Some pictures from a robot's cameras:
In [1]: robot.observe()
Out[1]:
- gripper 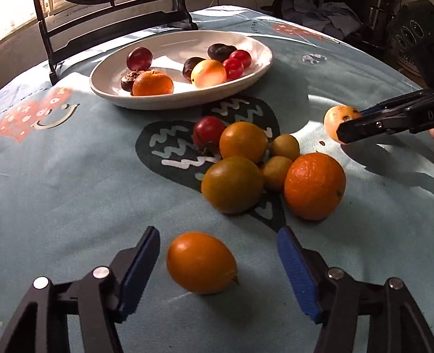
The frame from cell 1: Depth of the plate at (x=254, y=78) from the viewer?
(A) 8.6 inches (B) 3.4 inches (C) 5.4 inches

A

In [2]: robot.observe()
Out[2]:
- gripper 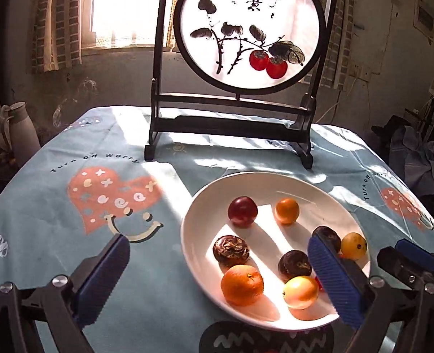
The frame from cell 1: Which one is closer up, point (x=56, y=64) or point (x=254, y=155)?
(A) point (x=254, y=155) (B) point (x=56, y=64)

A

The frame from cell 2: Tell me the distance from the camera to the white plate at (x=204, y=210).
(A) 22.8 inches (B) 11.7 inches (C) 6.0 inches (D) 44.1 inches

B

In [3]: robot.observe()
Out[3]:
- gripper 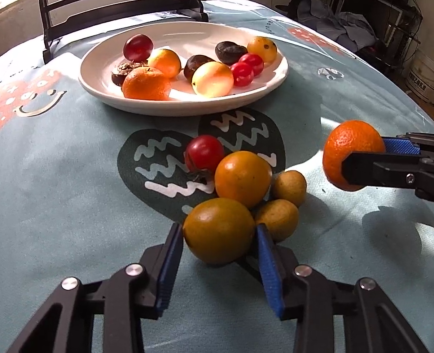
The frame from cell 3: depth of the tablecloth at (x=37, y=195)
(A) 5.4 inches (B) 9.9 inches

A

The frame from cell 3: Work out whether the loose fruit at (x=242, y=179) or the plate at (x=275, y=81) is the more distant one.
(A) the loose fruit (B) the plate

B

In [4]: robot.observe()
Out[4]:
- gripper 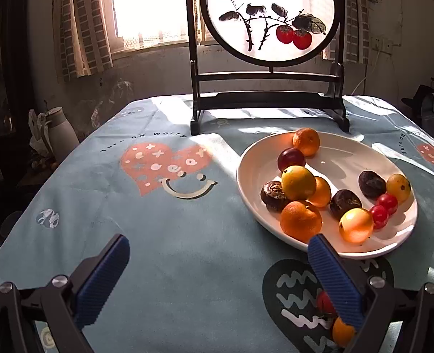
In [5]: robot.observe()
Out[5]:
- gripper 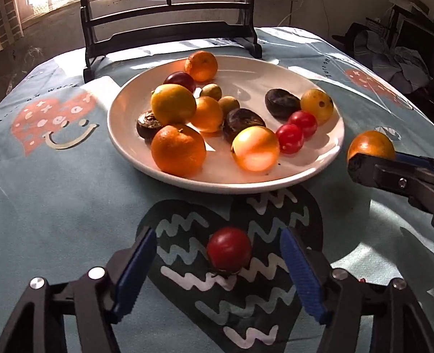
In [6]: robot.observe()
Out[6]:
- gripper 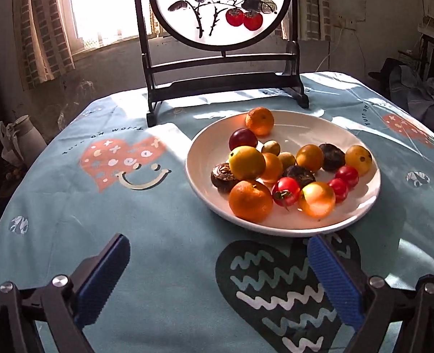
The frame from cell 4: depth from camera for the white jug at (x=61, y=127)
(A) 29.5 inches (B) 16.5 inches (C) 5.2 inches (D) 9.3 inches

A

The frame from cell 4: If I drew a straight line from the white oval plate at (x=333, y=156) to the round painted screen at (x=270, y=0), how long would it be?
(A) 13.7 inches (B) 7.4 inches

A

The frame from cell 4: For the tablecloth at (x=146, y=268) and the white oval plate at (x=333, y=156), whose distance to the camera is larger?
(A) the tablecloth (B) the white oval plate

B

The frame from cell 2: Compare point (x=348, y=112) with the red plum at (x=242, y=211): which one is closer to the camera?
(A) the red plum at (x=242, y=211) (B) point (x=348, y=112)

A

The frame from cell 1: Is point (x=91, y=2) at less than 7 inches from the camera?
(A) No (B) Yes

A

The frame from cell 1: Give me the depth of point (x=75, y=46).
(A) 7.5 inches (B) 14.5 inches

B

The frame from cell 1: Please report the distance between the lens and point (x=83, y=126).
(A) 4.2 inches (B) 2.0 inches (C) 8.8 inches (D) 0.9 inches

C

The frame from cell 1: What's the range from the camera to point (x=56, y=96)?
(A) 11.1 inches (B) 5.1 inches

A

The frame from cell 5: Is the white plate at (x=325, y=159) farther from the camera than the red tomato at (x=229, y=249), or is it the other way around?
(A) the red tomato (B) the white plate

B

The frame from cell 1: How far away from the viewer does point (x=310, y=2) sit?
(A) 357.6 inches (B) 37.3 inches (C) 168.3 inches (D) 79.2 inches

B

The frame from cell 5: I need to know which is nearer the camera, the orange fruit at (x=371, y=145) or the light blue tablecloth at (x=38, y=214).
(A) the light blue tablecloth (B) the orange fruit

B

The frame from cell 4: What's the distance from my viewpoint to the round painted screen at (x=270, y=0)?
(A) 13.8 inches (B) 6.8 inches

A

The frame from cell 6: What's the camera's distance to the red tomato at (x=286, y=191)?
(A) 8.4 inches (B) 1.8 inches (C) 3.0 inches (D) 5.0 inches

A

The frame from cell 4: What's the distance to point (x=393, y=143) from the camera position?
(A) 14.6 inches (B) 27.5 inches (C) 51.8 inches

A

